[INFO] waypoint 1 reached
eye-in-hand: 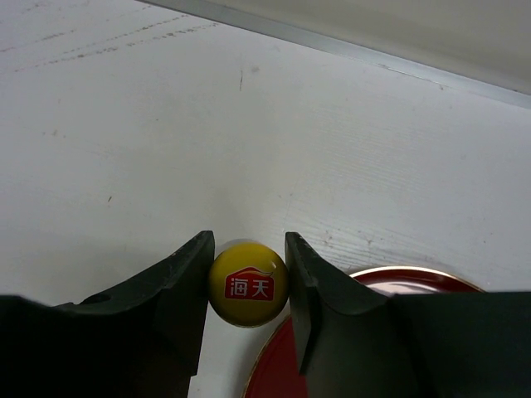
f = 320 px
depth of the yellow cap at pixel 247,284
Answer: 120 millimetres
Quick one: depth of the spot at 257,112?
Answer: 346 millimetres
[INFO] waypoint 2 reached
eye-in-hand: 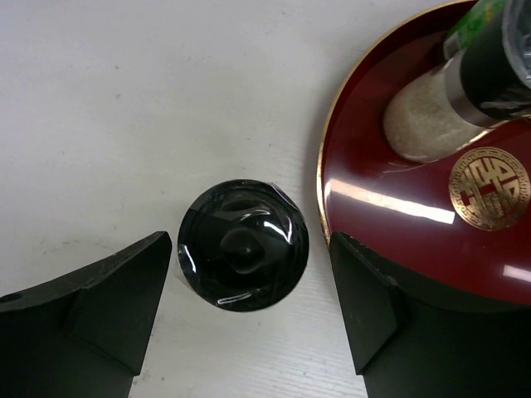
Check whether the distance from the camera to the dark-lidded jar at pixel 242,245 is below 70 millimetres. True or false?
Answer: False
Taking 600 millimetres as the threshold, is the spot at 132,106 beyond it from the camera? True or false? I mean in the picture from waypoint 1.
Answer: False
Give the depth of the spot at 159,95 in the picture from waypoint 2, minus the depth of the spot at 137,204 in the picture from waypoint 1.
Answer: -56 millimetres
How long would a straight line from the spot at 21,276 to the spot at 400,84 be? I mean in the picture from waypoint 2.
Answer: 342 millimetres
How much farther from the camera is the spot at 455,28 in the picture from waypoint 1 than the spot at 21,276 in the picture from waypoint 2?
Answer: 84 millimetres
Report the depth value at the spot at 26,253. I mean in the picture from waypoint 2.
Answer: 250 millimetres
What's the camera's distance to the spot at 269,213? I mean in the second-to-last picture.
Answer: 326 millimetres
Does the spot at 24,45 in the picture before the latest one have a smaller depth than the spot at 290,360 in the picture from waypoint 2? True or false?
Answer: False
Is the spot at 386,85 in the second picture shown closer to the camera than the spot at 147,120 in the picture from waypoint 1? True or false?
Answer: True
